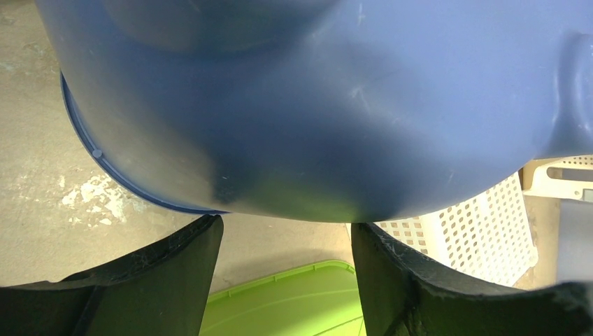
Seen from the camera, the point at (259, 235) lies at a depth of 32.5 cm.
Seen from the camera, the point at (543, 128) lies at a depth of 8.4 cm.
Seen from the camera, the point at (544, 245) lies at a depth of 65.5 cm.
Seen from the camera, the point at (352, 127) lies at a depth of 6.7 cm.
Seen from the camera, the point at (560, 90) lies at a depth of 8.1 cm.
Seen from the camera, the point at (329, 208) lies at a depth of 9.7 cm.
